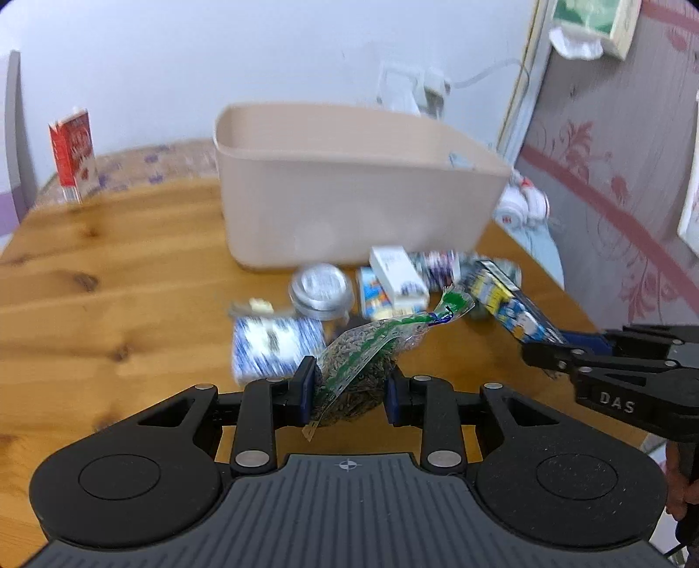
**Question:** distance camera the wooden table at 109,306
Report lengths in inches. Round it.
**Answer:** 9 in

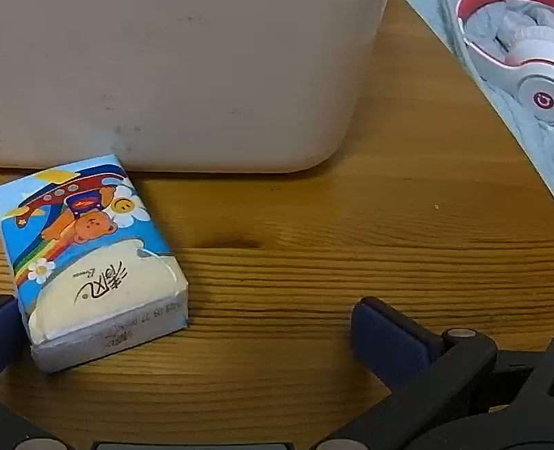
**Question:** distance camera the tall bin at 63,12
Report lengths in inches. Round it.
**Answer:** 5 in

